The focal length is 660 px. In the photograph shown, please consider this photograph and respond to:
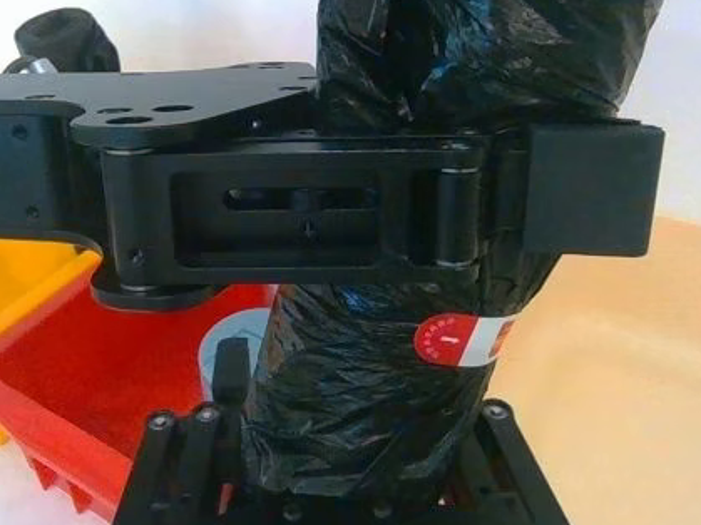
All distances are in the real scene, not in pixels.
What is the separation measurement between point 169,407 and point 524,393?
18.3 centimetres

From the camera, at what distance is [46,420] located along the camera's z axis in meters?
0.251

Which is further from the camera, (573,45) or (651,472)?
(651,472)

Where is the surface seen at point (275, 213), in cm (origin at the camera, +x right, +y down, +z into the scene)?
(-1.2, -0.8, 9.9)

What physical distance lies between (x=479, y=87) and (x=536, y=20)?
1.2 cm

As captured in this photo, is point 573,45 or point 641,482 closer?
point 573,45

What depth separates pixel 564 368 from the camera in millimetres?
366

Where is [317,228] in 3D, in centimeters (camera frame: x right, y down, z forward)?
(-0.5, -0.5, 9.8)

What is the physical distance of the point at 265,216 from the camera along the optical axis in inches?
3.94

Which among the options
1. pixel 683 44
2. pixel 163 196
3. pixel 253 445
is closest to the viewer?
pixel 163 196

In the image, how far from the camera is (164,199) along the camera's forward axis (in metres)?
0.082

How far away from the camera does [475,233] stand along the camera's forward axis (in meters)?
0.097

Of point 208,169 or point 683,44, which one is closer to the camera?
point 208,169

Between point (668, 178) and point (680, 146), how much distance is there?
0.061 ft

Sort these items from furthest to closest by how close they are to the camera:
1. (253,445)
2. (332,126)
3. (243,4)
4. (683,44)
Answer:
(243,4) → (683,44) → (253,445) → (332,126)

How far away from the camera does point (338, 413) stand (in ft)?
0.385

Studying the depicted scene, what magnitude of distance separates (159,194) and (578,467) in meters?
0.294

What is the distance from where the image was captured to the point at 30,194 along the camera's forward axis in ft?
0.343

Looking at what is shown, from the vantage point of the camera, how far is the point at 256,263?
0.329 feet

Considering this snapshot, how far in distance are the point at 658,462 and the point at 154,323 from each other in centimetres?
26.5

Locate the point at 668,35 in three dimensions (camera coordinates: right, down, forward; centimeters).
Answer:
(14.6, -10.5, 30.7)

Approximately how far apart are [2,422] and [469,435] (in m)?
0.198

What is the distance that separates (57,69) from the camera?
0.334 meters
